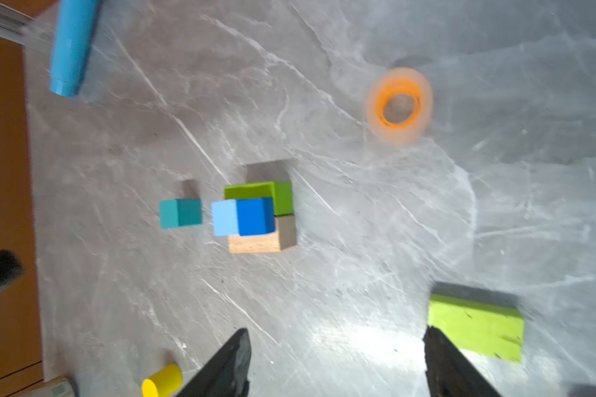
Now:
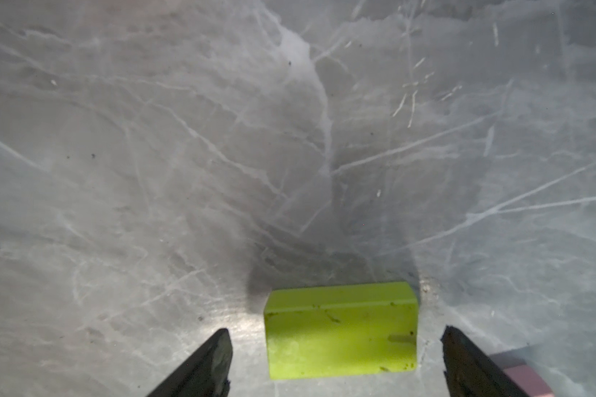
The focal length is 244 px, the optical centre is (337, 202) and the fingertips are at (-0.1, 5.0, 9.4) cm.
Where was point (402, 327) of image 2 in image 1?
[511, 332]
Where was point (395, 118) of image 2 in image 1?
[516, 212]
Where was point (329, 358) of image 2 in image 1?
[463, 337]
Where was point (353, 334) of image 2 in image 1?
[479, 327]
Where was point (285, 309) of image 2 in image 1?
[440, 302]
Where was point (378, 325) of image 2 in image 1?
[495, 326]
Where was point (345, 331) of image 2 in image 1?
[474, 324]
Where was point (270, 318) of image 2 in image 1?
[432, 304]
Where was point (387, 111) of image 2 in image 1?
[511, 208]
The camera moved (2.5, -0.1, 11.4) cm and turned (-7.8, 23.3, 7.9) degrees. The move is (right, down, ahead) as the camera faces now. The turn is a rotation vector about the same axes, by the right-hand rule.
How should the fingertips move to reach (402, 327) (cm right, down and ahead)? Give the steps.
Same point in image 1: (511, 332)
Lens distortion: small
Without the rotation = (511, 332) rotated by (7.8, -23.3, -7.9) degrees = (395, 261)
Disparity in y = 261 − 327 = -66 px
Pixels from centre = 261 − 202 = 59 px
Depth = (focal length × move down − pixels from centre × move ahead) / disparity = (244 × (-0.1) − 59 × 11.4) / (-66) = (-24.4 − 672.6) / (-66) = -697 / (-66) = 10.6 cm
Right of the camera ≈ 2.8 cm
Down from the camera ≈ 5.1 cm
From the fingertips = (right, down, depth) − fingertips = (2.8, 5.1, 10.6) − (-0.1, 5.0, 9.4) = (2.9, 0.1, 1.2) cm
Between the fingers? maybe
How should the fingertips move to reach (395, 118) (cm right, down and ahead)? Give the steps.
Same point in image 1: (516, 212)
Lens distortion: small, but non-square pixels can throw off triangulation
Depth ≈ 9.7 cm
Right of the camera ≈ 2.3 cm
Down from the camera ≈ -3.1 cm
From the fingertips = (right, down, depth) − fingertips = (2.3, -3.1, 9.7) − (-0.1, 5.0, 9.4) = (2.4, -8.1, 0.3) cm
Between the fingers? no
